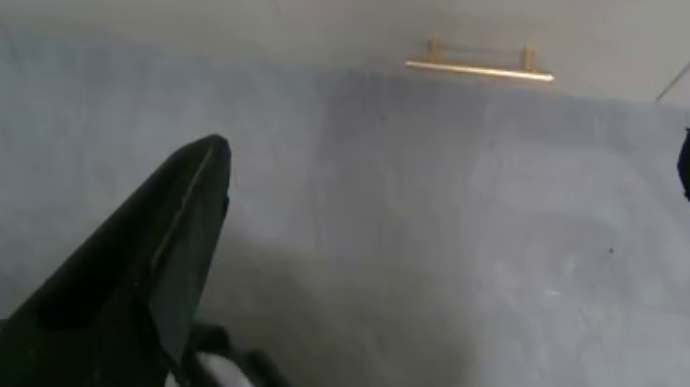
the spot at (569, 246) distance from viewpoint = 76 centimetres
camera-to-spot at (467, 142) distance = 80 centimetres
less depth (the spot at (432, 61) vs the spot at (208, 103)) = The spot at (432, 61)
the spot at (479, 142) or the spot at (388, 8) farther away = The spot at (479, 142)
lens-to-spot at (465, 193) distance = 79 centimetres
